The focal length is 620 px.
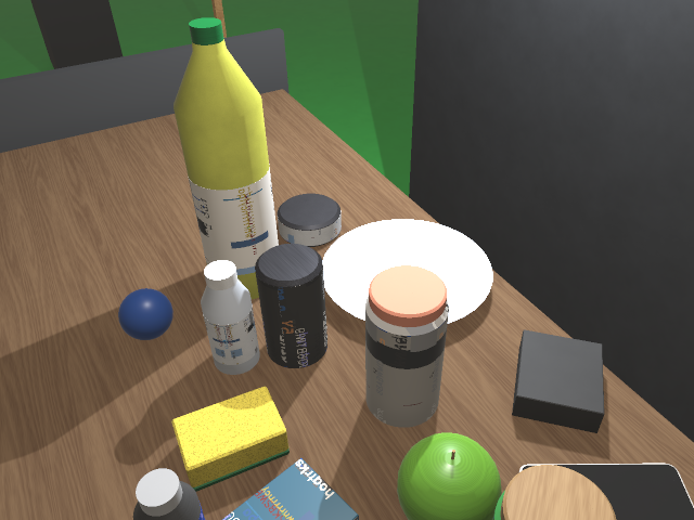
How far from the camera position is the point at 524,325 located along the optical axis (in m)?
0.697

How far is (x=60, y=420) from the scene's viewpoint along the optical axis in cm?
61.2

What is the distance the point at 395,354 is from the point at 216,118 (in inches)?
11.08

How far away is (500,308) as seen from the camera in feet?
2.364

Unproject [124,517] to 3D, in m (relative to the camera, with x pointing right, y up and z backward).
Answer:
(-0.189, -0.219, -0.532)

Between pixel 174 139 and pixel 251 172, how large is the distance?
47.8 centimetres

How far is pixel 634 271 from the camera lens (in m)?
0.994

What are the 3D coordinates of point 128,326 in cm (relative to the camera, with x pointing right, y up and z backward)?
(-23.1, -7.1, -66.2)

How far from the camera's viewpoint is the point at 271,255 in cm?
61.1

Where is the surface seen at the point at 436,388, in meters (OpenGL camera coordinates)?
(0.084, -0.120, -0.574)

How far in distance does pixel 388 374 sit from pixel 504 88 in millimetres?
764

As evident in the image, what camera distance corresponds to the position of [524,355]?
24.44 inches

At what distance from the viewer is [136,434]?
59.6 centimetres

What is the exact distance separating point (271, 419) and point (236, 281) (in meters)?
0.135

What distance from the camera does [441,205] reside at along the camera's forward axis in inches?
57.34

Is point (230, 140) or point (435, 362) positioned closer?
point (435, 362)

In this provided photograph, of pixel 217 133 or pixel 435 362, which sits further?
pixel 217 133

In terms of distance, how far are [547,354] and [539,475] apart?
0.230m

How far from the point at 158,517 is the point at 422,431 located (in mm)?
253

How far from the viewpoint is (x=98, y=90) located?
1057mm
